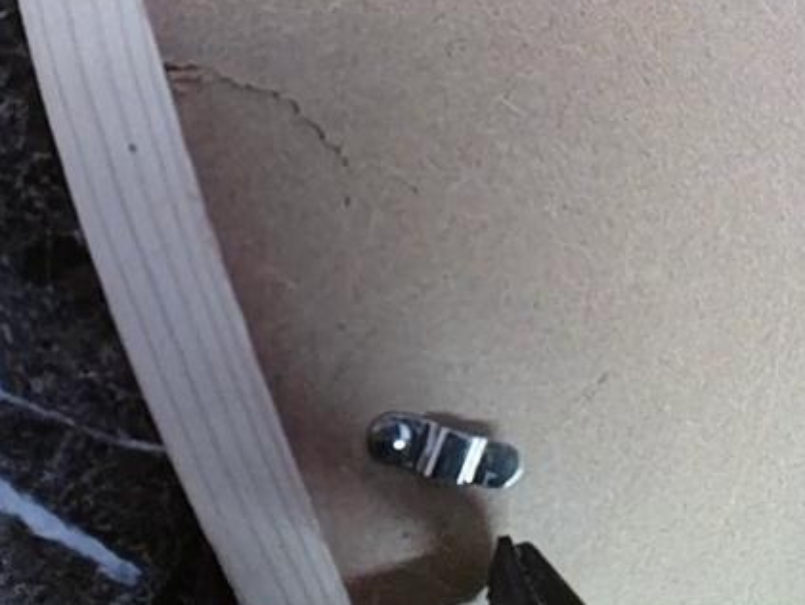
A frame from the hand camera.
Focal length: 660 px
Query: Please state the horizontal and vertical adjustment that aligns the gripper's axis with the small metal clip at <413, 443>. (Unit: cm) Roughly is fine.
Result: 1 cm right, 2 cm up.
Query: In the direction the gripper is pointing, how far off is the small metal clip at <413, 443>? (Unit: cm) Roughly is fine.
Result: 1 cm.
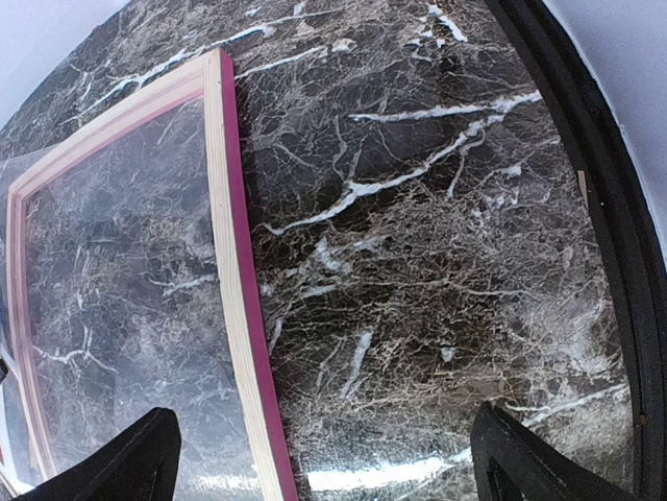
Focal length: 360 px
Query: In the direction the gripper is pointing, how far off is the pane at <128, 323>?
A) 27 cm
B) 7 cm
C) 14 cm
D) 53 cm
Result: C
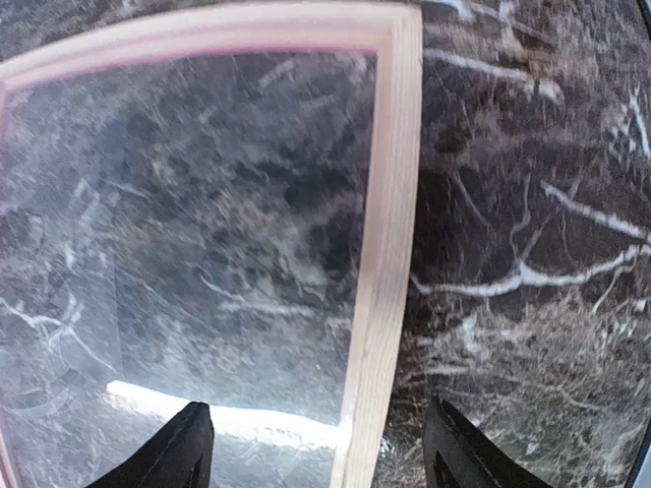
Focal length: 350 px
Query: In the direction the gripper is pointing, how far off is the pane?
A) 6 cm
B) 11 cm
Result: B
